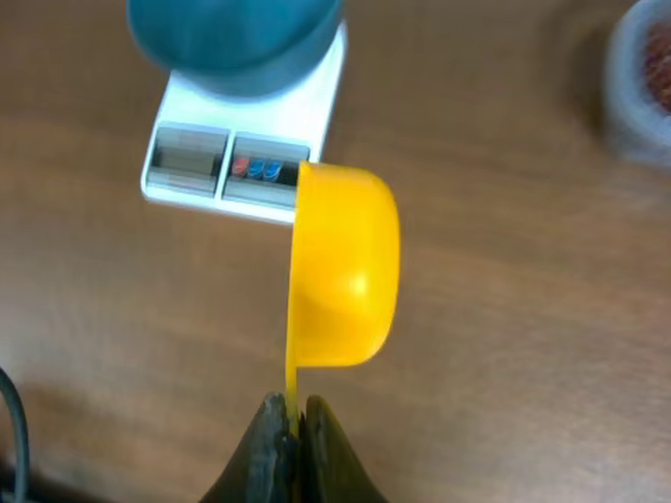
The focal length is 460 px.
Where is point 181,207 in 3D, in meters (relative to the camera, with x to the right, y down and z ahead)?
(-0.139, -0.040, 0.399)

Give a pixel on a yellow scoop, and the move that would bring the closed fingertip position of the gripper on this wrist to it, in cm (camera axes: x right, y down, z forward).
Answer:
(341, 267), offset (0.9, -3.1, 1.5)

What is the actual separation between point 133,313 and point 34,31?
0.352m

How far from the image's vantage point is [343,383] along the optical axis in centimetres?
34.7

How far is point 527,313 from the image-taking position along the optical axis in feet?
1.135

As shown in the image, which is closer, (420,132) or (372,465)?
(372,465)

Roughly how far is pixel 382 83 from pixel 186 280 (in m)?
0.245

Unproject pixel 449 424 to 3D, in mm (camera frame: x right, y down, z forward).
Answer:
(81, 124, 332)

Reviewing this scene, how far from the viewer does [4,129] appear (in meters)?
0.445

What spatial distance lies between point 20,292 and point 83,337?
0.082m

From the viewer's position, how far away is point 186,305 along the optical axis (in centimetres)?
37.5

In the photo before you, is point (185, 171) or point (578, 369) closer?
point (578, 369)

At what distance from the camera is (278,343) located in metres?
0.360

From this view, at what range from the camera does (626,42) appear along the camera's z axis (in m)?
0.312

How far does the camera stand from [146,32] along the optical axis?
33.9 centimetres

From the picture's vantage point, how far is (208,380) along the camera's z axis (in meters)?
0.357

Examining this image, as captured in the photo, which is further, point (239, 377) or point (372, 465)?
point (239, 377)

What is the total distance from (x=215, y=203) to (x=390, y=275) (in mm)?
293
